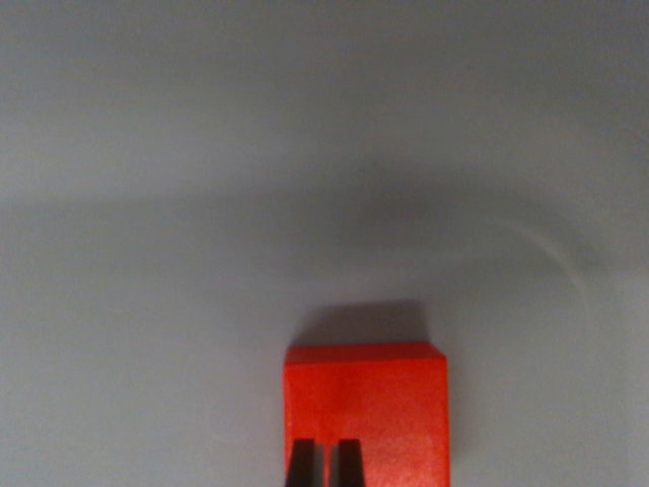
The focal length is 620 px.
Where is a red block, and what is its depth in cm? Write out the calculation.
Pixel: (379, 395)
Endpoints: (285, 417), (448, 414)
Span in pixels = √((448 - 285)² + (417 - 414)²) = 163 px
Actual span ≈ 4.5 cm
Depth = focal length × actual span / span in pixels = 620 × 4.5 / 163 = 17.1 cm
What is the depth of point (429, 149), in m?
0.186
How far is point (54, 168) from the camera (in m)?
0.181
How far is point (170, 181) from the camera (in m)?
0.183
